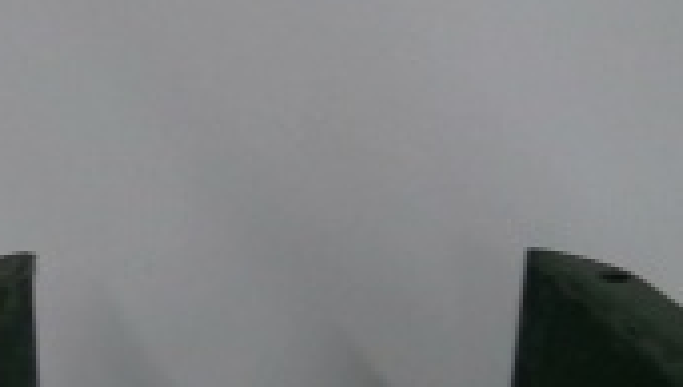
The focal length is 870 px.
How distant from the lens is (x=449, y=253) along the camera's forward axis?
138mm

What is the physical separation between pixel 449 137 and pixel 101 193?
2.27 inches

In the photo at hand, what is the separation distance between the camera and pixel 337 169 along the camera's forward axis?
14.3 cm

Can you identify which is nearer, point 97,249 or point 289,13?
point 97,249

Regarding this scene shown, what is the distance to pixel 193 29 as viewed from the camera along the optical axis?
153mm

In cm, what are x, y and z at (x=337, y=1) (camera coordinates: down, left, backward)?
(-3.4, 0.1, -16.0)

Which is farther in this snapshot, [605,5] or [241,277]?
[605,5]

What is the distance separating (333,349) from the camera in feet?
0.42

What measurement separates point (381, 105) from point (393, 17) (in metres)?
0.02

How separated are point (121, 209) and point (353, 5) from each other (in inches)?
2.24

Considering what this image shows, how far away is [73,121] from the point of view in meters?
0.14

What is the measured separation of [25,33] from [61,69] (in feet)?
0.03

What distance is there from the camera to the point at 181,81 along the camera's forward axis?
0.484ft

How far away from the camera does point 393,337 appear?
0.13 m

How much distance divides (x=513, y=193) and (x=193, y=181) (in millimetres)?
51

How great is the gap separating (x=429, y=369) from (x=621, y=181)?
4.6 cm

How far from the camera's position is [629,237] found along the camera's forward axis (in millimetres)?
144

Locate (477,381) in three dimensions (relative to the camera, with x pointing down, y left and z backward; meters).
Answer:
(0.028, -0.019, -0.130)

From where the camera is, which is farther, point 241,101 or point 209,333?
point 241,101

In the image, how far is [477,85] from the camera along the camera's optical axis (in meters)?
0.15

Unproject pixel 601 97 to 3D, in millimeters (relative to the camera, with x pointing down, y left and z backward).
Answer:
(-16, -43, -157)
